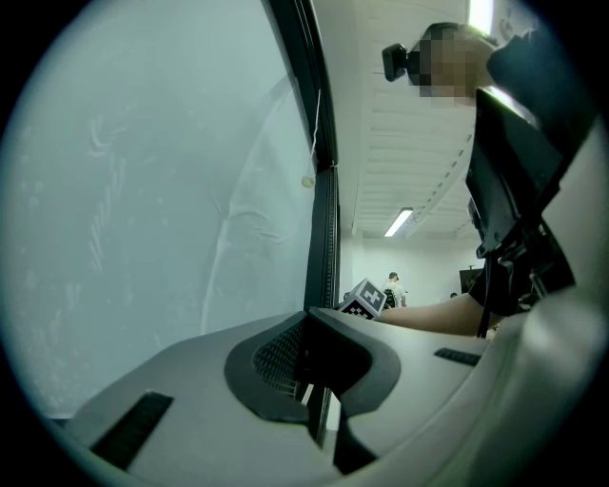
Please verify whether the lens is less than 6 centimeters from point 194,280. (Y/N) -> N
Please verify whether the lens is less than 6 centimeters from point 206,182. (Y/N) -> N
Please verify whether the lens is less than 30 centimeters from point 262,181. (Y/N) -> Y
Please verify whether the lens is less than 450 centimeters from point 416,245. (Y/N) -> Y
